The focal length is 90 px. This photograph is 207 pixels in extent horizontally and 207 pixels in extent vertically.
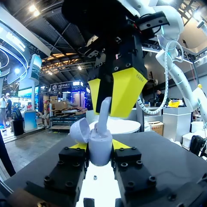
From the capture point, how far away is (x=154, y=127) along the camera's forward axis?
1845 mm

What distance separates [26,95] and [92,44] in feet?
16.132

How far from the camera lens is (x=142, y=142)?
1.494 feet

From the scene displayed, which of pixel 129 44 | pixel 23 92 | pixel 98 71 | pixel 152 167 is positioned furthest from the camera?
pixel 23 92

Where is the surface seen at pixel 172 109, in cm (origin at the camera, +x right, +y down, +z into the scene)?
(149.4, 11.4, 153.7)

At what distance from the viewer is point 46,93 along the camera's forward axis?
5.158m

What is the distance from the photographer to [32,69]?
2236 millimetres

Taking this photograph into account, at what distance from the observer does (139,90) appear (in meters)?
0.070

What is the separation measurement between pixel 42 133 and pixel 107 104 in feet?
10.711

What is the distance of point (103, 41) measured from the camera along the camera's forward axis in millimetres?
97

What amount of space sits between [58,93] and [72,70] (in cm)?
181.8

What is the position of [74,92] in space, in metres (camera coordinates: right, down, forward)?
(-1.758, -0.673, 5.285)

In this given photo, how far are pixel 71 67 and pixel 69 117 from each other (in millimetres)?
4145

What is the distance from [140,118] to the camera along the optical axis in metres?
1.032

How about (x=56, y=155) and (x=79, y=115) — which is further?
(x=79, y=115)

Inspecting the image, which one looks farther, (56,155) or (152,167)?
(56,155)

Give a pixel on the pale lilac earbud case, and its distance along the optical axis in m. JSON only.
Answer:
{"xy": [100, 151], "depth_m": 0.074}

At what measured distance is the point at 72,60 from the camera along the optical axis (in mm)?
5353
